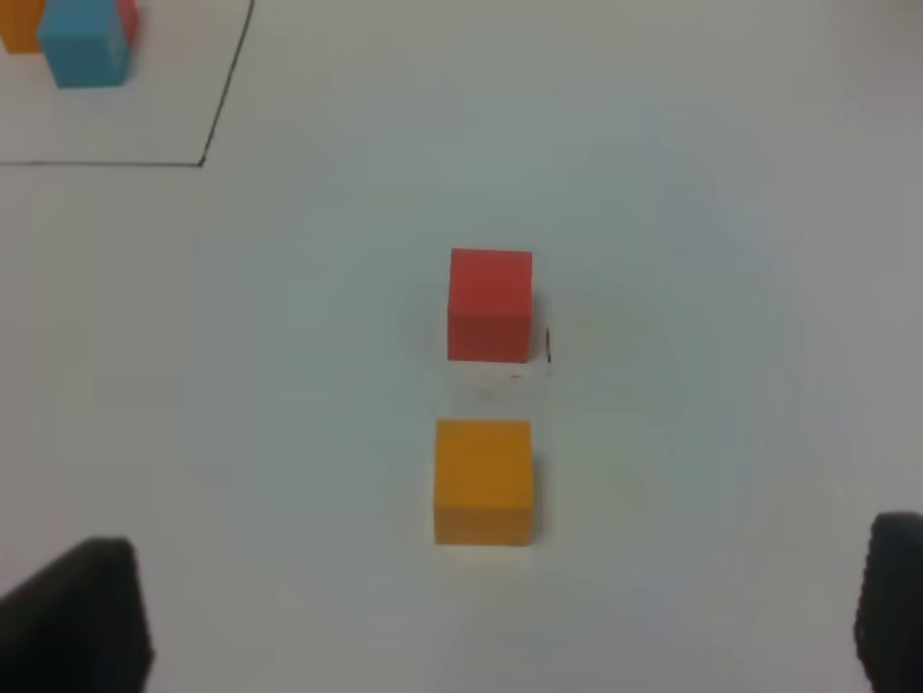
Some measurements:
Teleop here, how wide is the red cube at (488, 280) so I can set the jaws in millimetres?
39 millimeters.
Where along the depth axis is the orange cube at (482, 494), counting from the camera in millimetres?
352 millimeters.
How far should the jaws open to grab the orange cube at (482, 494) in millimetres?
40 millimeters.
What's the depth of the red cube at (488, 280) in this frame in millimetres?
420 millimeters.
